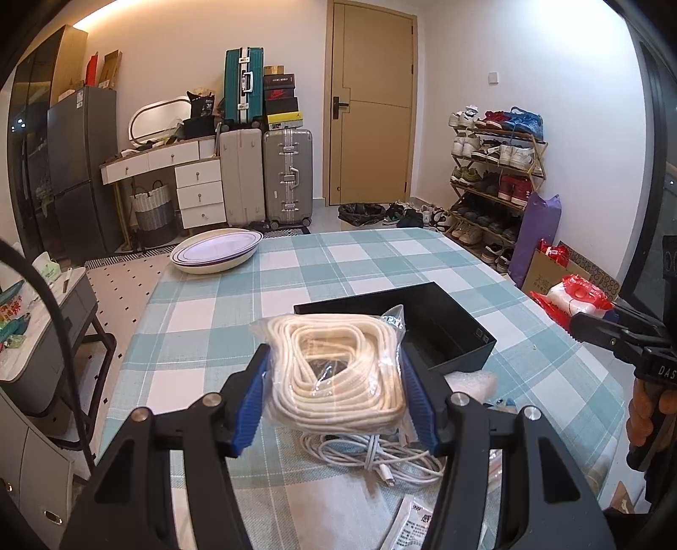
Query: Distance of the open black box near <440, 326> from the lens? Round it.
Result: 0.30 meters
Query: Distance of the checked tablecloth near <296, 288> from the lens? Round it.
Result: 0.43 meters
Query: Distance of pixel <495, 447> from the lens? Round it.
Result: 0.06 meters
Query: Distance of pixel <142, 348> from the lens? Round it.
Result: 0.28 meters
